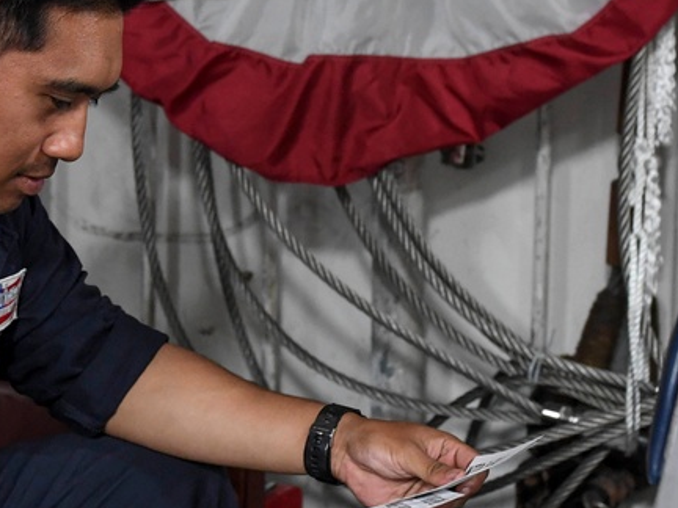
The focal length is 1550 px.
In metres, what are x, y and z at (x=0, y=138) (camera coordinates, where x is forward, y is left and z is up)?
(1.40, 0.31, 0.10)

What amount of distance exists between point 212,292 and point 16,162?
1257 millimetres

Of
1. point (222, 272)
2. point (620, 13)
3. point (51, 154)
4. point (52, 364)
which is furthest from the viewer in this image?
point (222, 272)

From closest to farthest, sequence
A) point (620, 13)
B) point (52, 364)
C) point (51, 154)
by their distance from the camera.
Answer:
point (51, 154) < point (52, 364) < point (620, 13)

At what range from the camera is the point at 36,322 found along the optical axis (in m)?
1.74

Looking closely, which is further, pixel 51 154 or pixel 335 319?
pixel 335 319

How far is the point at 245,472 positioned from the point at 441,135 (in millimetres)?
621

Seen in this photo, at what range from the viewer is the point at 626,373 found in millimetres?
2389

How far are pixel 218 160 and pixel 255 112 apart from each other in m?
0.50

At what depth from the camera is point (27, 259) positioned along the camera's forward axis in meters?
1.72

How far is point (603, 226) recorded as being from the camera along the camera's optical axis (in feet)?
8.35

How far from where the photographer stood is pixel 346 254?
2.64 metres

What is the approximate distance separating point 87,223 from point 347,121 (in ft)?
2.12

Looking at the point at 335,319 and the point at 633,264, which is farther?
the point at 335,319

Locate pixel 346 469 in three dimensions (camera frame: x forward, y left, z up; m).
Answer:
(1.62, -0.01, -0.23)

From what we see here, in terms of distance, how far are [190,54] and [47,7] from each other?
82cm

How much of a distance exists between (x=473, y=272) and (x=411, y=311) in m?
0.15

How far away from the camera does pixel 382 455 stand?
1589 millimetres

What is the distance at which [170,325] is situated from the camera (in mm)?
2590

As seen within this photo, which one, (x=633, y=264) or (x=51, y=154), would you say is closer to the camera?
(x=51, y=154)

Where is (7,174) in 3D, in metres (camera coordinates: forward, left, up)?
(1.43, 0.31, 0.07)

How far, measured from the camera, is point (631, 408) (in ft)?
7.22

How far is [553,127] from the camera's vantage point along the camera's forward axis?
255 cm
